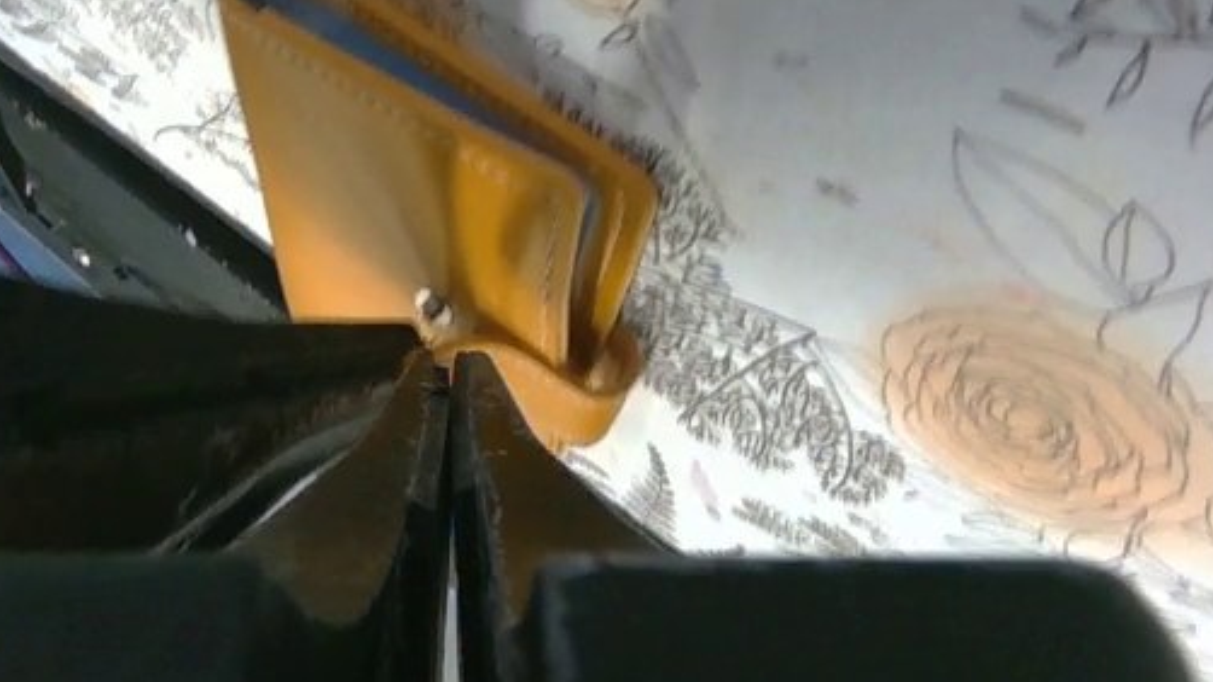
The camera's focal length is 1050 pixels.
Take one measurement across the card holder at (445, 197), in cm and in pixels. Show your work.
Real size ≈ 7.9 cm
Opposite edges: (239, 95), (631, 340)
Apparent size = √((631 − 239)² + (340 − 95)²) = 462 px
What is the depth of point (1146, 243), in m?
0.10
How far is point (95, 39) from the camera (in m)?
0.26
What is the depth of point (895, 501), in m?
0.16
